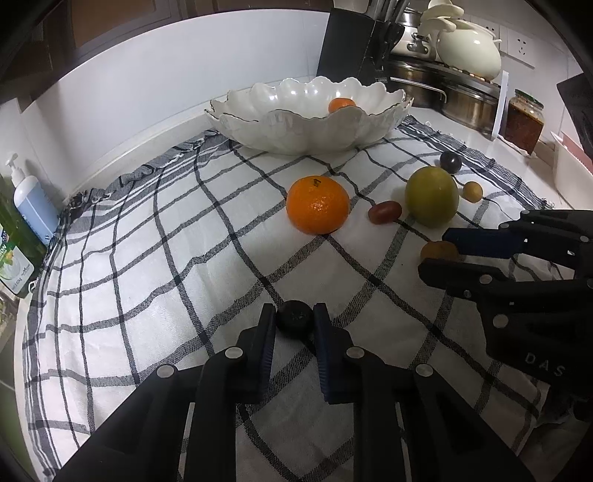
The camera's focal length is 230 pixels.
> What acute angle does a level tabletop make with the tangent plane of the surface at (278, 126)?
69 degrees
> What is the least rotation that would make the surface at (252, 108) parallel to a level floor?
52 degrees
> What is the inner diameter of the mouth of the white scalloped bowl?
27cm
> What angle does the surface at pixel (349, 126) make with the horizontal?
64 degrees
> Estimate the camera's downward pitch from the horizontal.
47 degrees
